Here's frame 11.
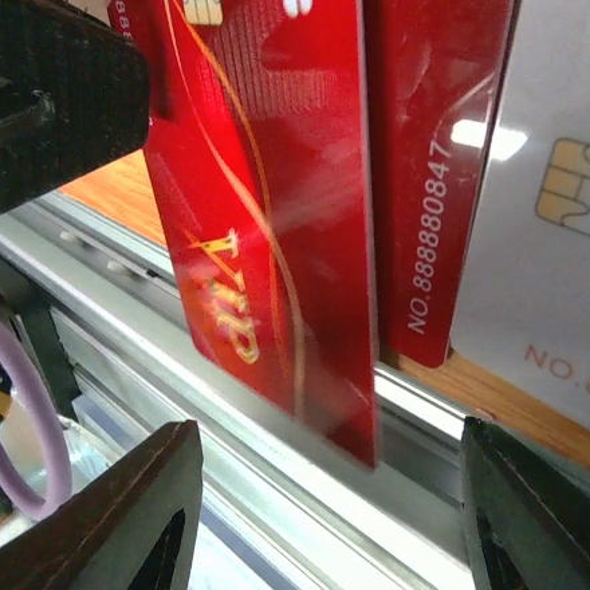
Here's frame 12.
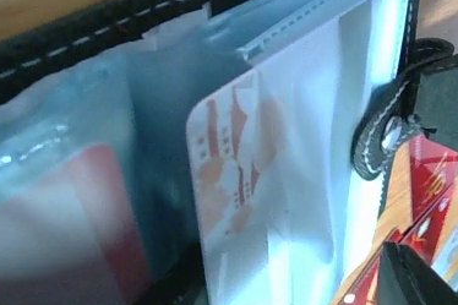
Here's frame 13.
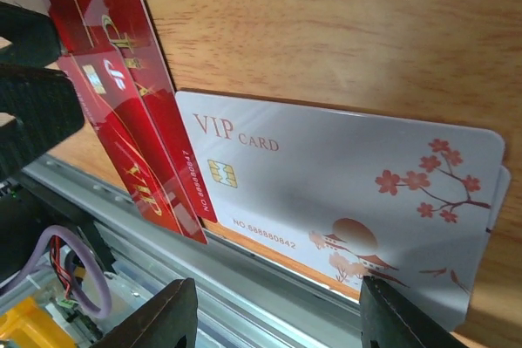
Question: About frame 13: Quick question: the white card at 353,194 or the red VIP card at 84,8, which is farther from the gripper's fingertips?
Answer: The red VIP card

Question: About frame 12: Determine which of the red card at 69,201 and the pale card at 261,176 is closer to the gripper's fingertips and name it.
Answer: The pale card

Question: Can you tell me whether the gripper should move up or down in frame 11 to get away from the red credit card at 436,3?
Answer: Down

